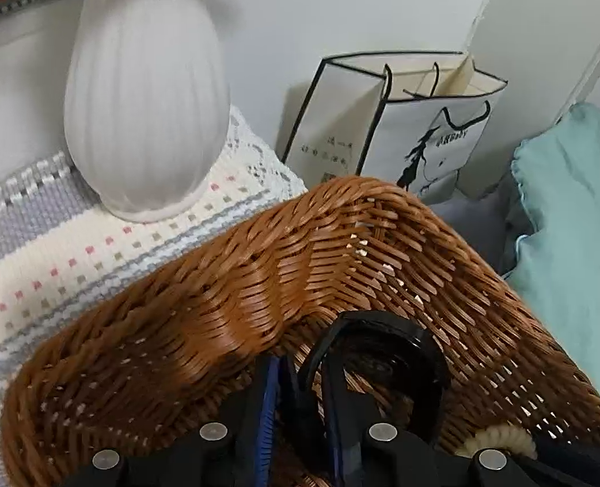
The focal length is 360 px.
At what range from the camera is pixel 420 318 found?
0.531 ft

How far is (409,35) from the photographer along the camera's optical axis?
392 millimetres

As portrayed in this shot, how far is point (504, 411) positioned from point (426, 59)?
0.443 meters

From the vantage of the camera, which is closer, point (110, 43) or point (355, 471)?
point (355, 471)

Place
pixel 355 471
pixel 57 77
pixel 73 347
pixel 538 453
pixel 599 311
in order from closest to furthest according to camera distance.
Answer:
pixel 355 471 < pixel 73 347 < pixel 538 453 < pixel 57 77 < pixel 599 311

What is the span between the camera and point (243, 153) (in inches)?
9.73

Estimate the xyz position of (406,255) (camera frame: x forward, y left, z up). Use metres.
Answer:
(0.162, -0.050, -0.005)

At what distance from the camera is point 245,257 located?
122mm

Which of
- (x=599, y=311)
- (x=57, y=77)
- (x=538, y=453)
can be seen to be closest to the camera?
(x=538, y=453)

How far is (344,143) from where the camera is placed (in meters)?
0.364

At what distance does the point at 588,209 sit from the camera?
38.4 cm

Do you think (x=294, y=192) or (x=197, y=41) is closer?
(x=197, y=41)

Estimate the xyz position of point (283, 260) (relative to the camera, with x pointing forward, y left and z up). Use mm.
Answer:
(142, 7, -7)

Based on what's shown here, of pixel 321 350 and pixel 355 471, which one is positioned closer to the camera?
pixel 355 471

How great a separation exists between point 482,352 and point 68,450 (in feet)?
0.569

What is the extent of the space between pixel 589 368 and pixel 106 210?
13.62 inches

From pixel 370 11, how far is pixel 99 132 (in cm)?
32.4

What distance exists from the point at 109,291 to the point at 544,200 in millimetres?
317

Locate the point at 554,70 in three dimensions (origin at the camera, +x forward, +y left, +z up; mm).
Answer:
(424, -416, 297)

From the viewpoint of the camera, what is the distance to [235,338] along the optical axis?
142mm

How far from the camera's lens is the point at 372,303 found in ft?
0.573

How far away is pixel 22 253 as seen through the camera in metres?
0.167

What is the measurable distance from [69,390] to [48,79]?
205mm
